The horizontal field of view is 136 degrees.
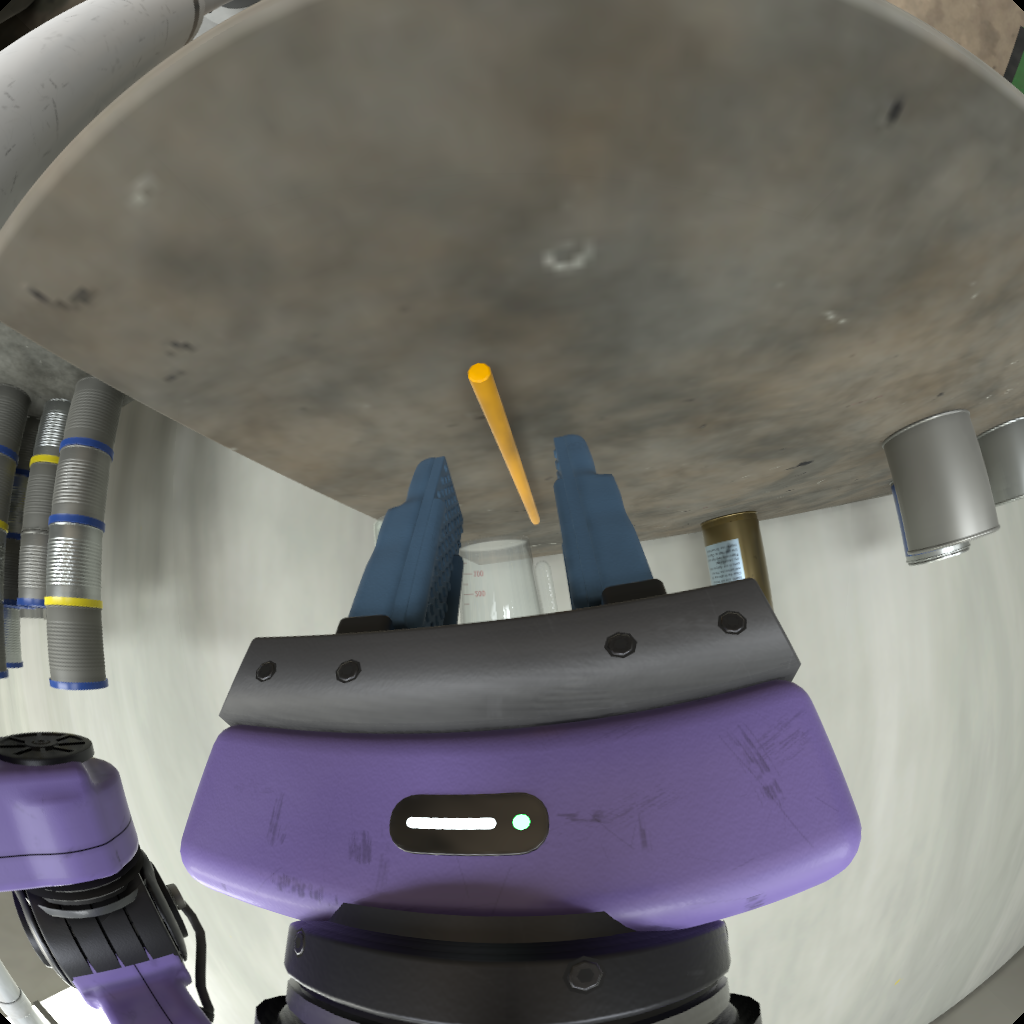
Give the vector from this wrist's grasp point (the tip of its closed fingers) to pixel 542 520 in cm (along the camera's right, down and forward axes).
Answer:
(2.8, 1.9, 21.9)

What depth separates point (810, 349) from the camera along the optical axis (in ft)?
0.406

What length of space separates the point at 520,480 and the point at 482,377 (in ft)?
0.347

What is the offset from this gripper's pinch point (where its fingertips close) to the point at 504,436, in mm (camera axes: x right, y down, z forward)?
(-1, -18, 11)

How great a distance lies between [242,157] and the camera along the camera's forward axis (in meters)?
0.043

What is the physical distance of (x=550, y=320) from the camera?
106mm

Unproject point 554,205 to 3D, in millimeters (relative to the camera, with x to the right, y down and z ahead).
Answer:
(8, -59, 68)

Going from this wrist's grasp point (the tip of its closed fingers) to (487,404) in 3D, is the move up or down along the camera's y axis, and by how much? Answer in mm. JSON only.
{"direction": "up", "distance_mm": 23}

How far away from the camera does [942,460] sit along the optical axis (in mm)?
188

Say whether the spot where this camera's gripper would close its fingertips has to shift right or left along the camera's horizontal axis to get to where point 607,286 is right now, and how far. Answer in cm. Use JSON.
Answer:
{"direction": "right", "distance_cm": 2.5}

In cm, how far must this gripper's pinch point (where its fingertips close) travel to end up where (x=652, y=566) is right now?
53.0

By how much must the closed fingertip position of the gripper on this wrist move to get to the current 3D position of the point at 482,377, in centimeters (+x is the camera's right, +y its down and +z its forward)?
(-0.6, -2.8, -3.2)

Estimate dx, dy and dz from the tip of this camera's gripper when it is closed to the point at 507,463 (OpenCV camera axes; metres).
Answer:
(0.000, -0.011, 0.044)

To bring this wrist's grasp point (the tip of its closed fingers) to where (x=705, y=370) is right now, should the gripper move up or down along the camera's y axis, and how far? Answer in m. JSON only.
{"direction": "up", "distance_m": 0.040}

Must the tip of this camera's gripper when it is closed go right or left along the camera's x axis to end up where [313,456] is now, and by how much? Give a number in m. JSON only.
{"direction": "left", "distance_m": 0.083}

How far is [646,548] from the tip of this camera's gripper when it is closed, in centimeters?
52.9

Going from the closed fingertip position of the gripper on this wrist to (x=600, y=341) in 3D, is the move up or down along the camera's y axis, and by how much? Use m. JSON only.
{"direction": "up", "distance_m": 0.039}

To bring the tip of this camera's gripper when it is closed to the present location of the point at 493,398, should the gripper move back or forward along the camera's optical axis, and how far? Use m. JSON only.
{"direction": "back", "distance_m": 0.020}
